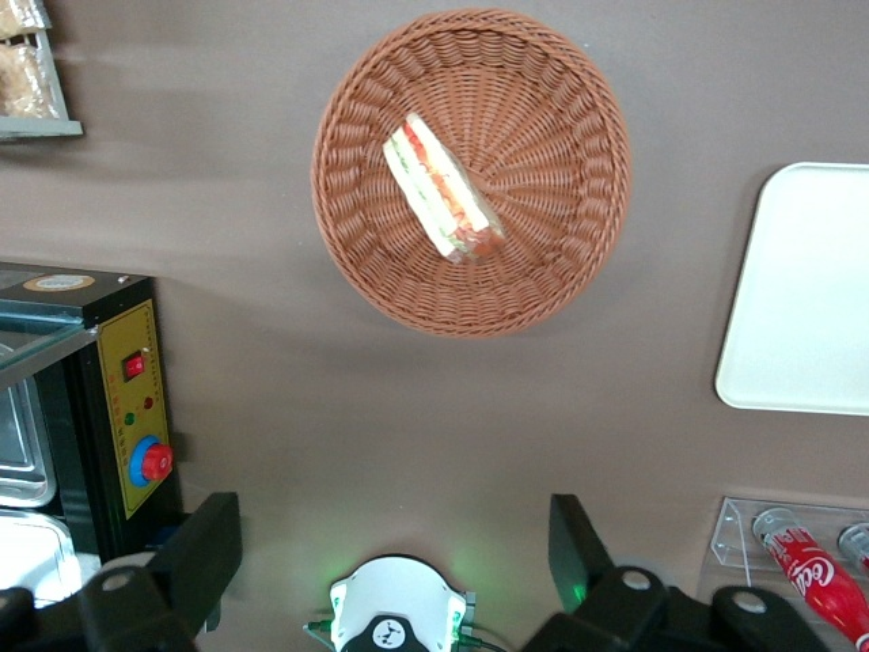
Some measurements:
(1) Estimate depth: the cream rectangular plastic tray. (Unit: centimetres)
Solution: 54.9 centimetres
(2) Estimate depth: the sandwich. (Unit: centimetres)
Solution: 43.8 centimetres
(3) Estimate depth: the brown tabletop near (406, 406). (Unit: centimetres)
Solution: 63.2 centimetres
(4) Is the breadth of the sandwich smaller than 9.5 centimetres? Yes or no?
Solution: yes
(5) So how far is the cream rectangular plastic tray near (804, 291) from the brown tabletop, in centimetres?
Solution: 45.0 centimetres
